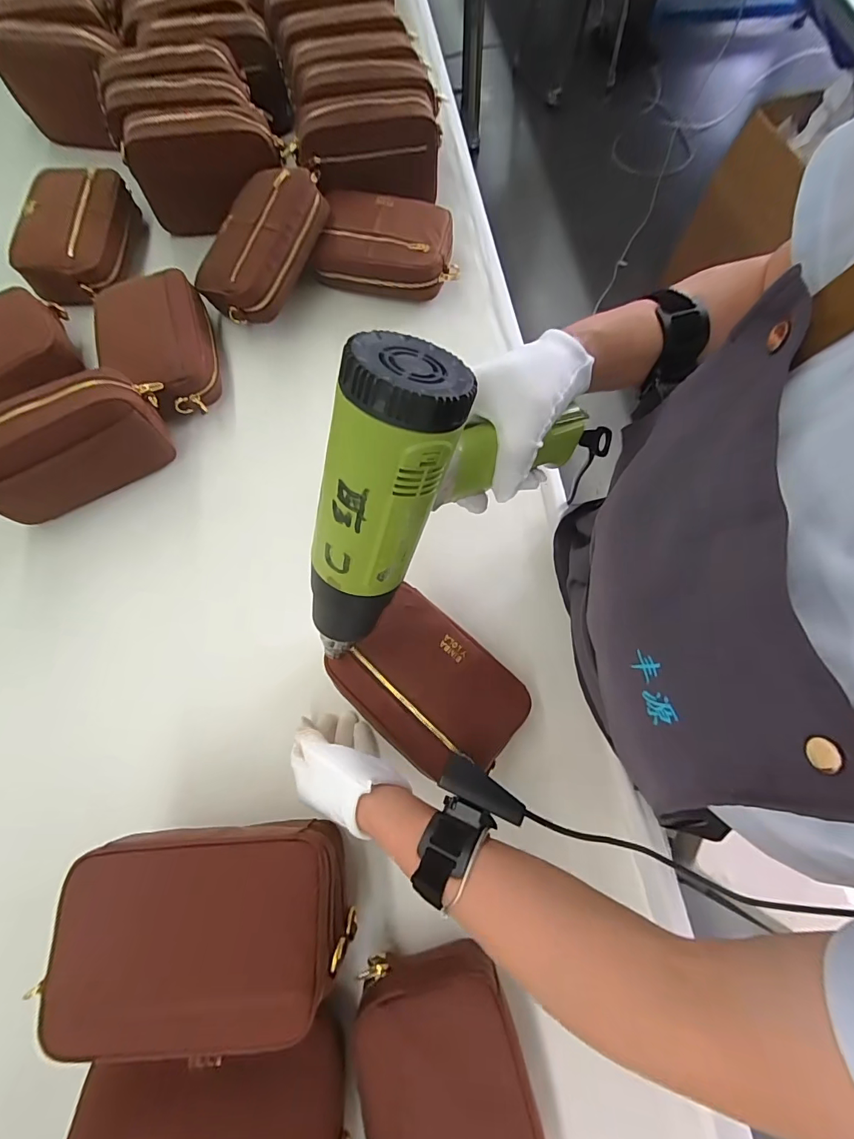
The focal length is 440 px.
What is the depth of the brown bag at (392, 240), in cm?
62.8
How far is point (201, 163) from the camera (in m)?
0.58
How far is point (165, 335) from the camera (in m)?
0.51
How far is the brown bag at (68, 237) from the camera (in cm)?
59.6
